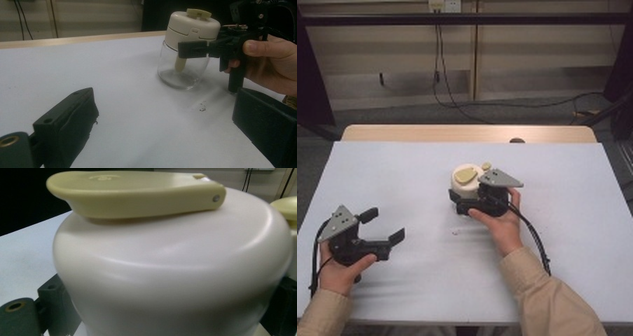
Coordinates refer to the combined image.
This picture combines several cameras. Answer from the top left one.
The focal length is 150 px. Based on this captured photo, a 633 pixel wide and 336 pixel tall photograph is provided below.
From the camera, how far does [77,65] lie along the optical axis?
0.921ft

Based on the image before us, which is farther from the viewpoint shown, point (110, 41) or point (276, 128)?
point (110, 41)

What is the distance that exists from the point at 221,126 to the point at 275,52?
121 millimetres

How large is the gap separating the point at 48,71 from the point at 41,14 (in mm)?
1229

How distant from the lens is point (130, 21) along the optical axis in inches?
67.80

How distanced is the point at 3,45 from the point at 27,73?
17.9 cm

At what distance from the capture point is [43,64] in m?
0.267

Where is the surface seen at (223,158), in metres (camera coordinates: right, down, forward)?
(0.086, 0.085, 0.174)

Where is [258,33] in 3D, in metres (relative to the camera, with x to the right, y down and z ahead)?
(0.149, -0.069, 0.205)

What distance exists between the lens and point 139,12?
1729mm

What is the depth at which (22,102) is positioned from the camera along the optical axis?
19.1 cm

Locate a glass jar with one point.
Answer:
[182, 68]

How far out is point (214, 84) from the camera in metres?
0.309

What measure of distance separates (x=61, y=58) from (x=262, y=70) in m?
0.352

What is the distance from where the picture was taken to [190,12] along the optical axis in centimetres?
21.4

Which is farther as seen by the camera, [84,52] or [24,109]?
[84,52]

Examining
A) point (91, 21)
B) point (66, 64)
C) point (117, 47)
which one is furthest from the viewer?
point (91, 21)

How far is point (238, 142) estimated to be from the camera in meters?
0.195
